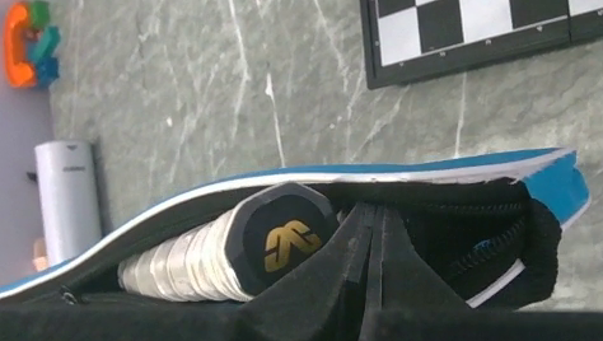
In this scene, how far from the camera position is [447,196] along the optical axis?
0.14m

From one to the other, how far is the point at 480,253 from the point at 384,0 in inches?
11.76

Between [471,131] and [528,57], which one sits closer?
[528,57]

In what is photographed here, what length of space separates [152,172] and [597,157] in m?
0.52

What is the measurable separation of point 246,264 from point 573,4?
26.1 centimetres

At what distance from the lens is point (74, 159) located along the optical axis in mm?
758

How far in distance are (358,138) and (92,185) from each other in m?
0.45

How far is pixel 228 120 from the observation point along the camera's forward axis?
1.910 ft

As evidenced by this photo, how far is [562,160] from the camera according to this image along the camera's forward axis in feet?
0.50

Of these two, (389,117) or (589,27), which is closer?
(589,27)

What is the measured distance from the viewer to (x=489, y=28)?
13.34 inches

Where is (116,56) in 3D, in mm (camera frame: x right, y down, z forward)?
(-234, -148, 756)

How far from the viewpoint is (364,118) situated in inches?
17.58

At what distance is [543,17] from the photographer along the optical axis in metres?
0.31

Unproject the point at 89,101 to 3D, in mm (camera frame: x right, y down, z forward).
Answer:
(-285, -97, 812)

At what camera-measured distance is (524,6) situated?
0.32 meters

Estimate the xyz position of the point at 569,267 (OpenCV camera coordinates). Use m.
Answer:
(0.167, 0.061, 0.324)

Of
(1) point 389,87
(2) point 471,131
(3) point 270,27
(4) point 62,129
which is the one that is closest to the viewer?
(2) point 471,131

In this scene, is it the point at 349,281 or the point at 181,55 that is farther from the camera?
the point at 181,55

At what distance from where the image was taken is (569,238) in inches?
12.75

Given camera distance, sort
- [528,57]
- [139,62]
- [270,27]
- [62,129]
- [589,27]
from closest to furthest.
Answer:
[589,27]
[528,57]
[270,27]
[139,62]
[62,129]

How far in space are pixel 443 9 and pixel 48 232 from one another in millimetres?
597

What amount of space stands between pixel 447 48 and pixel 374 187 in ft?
0.81
